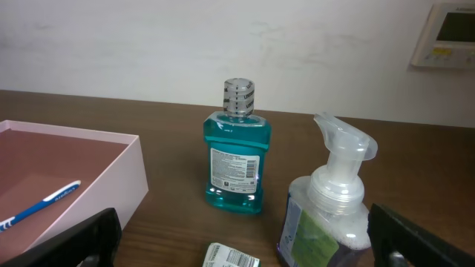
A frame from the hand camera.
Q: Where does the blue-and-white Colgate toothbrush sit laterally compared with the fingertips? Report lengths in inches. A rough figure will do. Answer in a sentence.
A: To line the gripper up with the blue-and-white Colgate toothbrush, it needs to move 9 in to the left.
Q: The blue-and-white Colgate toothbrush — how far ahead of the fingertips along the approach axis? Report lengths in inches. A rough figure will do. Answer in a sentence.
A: For the fingertips to be even with the blue-and-white Colgate toothbrush, the arm must advance 8 in.
